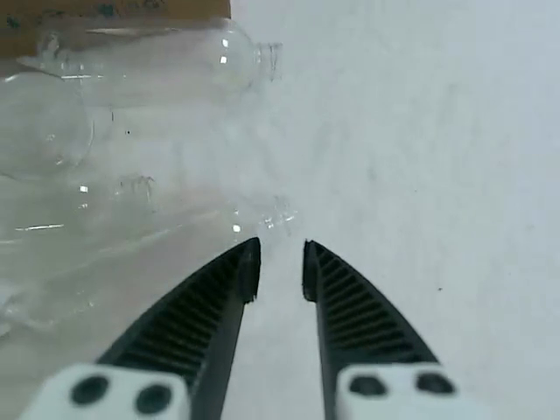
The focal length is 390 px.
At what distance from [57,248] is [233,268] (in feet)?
0.449

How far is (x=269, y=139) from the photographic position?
0.227 meters

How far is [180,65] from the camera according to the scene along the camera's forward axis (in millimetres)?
236

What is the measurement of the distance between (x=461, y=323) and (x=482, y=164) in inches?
3.56

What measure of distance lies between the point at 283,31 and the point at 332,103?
56mm

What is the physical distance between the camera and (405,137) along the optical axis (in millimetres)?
231

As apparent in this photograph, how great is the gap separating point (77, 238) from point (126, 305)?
45 millimetres

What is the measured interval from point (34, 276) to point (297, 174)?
0.491ft

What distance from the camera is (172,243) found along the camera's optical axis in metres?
0.214

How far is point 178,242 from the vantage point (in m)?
0.215

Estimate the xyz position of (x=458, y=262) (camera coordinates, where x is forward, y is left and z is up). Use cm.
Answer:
(21.7, -9.4, -2.8)

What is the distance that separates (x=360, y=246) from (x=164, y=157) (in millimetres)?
121

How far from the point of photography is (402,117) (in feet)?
0.769

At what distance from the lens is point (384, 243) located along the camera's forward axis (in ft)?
0.710

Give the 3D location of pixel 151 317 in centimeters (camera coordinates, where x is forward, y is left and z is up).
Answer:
(9.6, 3.3, -2.6)

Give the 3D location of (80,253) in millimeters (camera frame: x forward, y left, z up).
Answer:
(210, 110, -23)

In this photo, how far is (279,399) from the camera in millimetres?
197

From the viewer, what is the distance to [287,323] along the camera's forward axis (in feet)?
0.670
